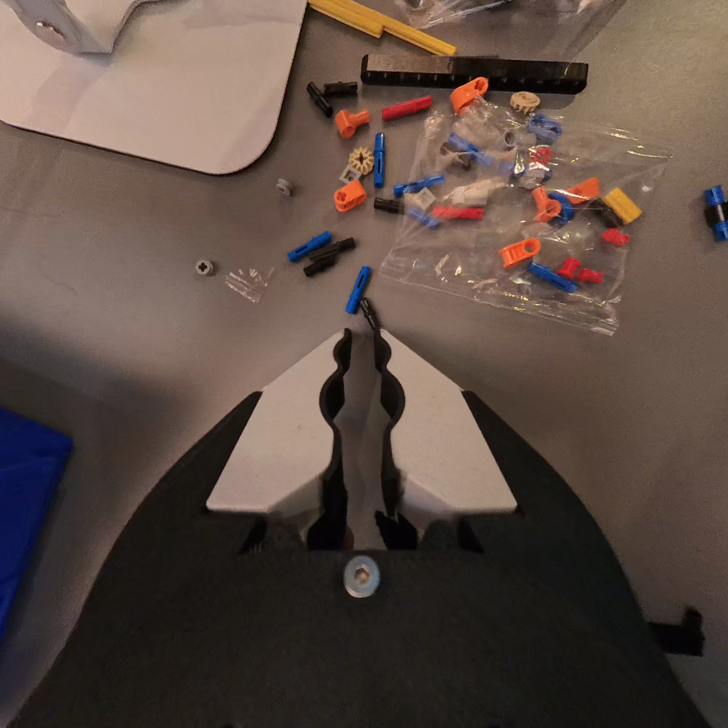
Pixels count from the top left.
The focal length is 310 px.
Input: Measure pixel (398, 408) to pixel (131, 27), straight line. In inches, please.
Output: 9.2
Input: camera to pixel (398, 408) longer than camera to pixel (669, 85)? Yes or no?
Output: No.
Input: What's the depth of pixel (669, 627) in this frame? In inches, please.
Output: 5.7
Input: What's the distance between pixel (669, 627) and pixel (277, 239)? In inches, please.
Output: 10.5
Input: Along the viewing direction, how far away is pixel (131, 27)? In inches, please.
Output: 6.1
Input: Along the viewing direction, how far away is pixel (667, 100)? In inches, please.
Output: 5.5
Input: How far does the camera sit from pixel (277, 239)? In inches, please.
Output: 6.2
